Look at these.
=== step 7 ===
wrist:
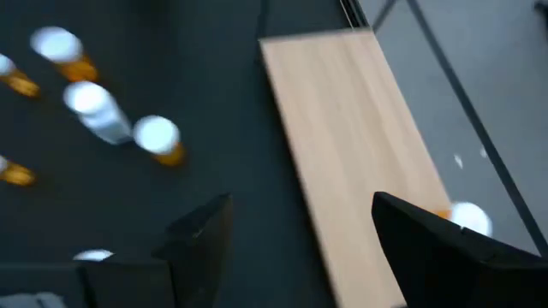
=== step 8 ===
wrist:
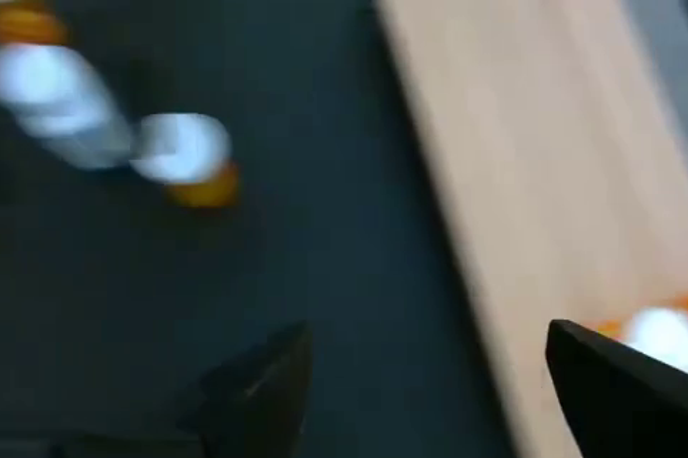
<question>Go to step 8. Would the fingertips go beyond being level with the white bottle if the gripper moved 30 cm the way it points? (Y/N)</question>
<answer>Y</answer>
